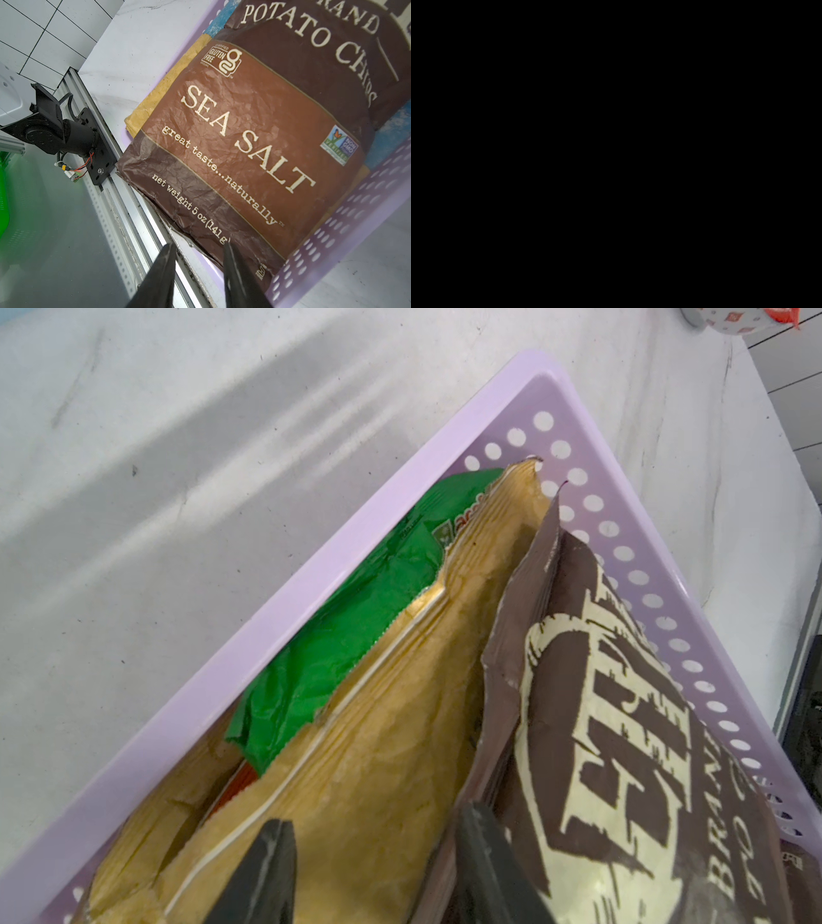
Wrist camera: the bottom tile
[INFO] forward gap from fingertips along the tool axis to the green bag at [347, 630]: 0.062 m
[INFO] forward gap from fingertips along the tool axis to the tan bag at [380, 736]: 0.031 m
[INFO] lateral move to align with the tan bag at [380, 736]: right by 0.008 m
